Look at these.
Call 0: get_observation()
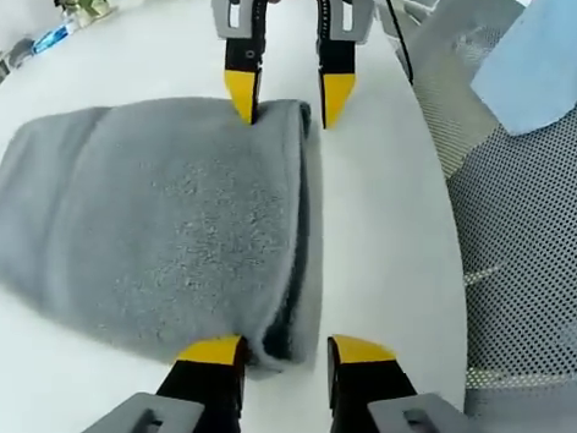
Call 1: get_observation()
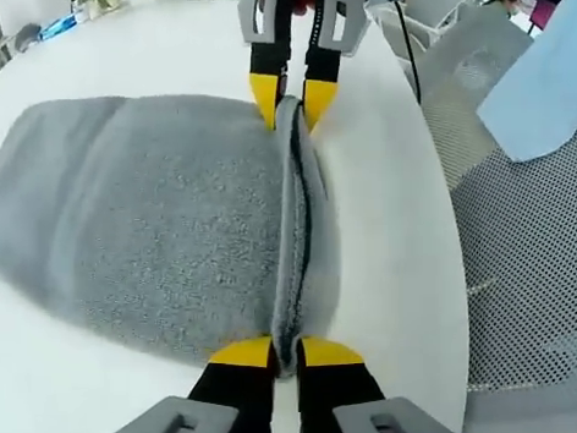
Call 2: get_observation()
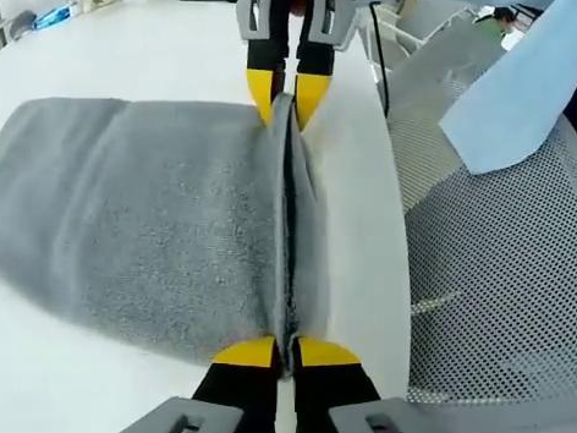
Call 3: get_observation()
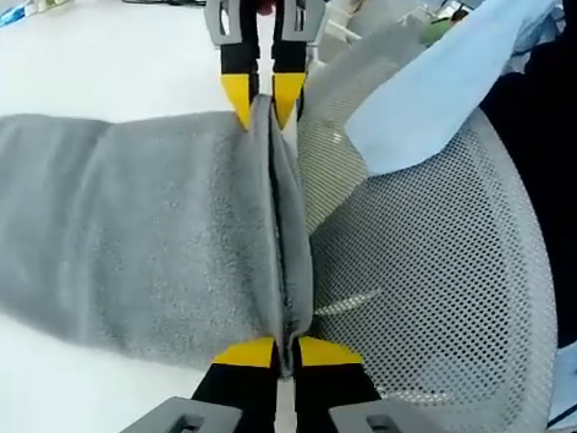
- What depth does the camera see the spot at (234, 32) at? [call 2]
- 0.335 m
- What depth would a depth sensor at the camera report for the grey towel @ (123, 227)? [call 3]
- 0.139 m
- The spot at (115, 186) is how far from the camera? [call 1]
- 0.139 m
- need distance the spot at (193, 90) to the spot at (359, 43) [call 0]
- 0.160 m
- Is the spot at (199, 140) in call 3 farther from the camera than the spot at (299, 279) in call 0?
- yes
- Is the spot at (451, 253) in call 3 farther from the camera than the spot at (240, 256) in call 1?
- yes
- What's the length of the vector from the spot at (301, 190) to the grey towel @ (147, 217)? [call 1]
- 0.092 m
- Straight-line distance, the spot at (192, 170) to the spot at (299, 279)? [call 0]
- 0.090 m
